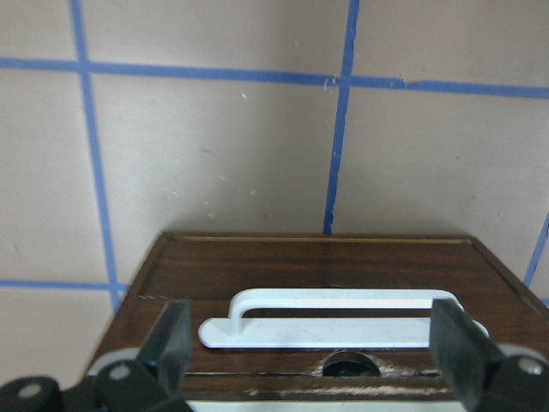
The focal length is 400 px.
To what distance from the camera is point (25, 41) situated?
354 mm

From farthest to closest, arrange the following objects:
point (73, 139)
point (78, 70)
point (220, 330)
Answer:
point (73, 139) → point (78, 70) → point (220, 330)

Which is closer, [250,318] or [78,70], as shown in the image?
[250,318]

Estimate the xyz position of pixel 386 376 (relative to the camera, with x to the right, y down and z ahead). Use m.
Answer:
(0.070, 0.115, 0.269)

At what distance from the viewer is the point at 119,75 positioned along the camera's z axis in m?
0.368

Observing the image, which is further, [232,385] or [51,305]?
[51,305]

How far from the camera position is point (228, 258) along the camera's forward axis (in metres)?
0.389

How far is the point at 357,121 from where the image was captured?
390 mm

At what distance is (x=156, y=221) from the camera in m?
0.428

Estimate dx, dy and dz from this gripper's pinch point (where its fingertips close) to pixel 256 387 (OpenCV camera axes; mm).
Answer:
(-27, 75, 90)

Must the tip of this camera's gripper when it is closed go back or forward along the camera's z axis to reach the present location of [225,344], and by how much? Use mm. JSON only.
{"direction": "forward", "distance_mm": 122}

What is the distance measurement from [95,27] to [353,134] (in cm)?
25.4

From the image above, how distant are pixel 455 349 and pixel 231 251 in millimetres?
297

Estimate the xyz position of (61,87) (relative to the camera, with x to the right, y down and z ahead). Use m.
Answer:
(-0.204, -0.108, 0.371)

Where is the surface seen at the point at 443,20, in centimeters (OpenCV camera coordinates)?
(14.4, -16.4, 35.5)

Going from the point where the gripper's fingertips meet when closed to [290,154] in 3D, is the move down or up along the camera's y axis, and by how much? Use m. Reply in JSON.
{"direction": "up", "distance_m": 0.088}

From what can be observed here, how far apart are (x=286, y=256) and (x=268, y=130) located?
124 mm

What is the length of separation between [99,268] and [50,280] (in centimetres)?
6.0

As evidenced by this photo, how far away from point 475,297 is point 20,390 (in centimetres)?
34.3

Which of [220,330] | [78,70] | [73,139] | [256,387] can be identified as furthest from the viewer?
[73,139]

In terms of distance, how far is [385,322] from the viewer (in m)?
0.315

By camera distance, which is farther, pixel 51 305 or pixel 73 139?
pixel 51 305

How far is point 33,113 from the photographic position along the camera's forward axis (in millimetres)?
380

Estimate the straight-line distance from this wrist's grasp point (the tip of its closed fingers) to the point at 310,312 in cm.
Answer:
16.6

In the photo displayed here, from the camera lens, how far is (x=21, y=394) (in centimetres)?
9.0

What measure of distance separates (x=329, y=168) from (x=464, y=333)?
11.88 inches

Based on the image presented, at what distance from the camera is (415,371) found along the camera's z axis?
269 mm
